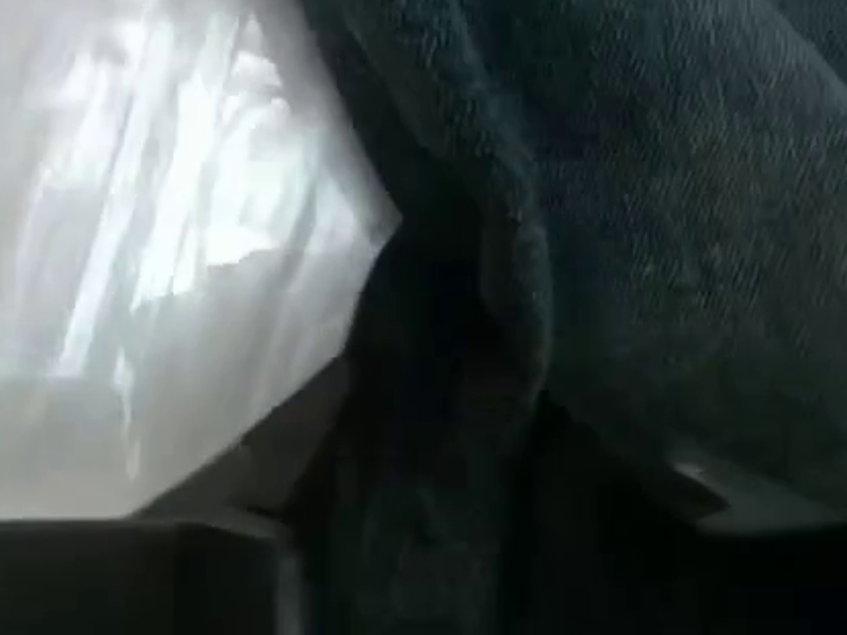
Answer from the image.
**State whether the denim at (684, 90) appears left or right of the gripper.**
Right, judging by the image.

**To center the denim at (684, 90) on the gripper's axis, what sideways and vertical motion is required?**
Move 36 mm to the right and 47 mm up.

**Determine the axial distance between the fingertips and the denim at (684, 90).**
The denim at (684, 90): 5 mm.

